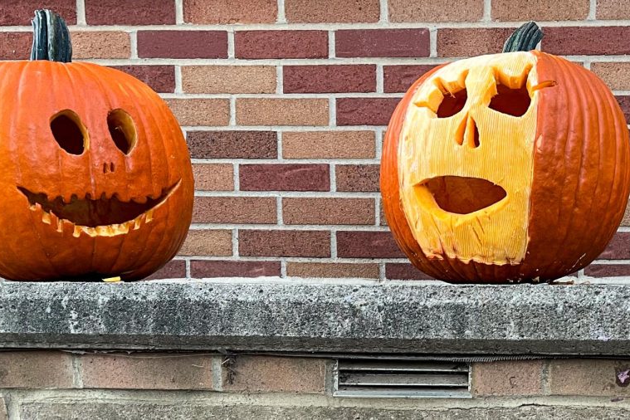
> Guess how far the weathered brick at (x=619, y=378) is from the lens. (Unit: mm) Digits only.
1062
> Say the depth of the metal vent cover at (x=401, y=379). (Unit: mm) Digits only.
1101
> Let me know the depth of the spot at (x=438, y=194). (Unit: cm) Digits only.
106.8
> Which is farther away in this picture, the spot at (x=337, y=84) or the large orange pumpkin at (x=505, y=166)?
spot at (x=337, y=84)
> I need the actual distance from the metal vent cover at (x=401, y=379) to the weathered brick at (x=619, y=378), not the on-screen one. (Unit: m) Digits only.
0.319
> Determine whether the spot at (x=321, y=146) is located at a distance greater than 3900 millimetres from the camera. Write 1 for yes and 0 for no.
0
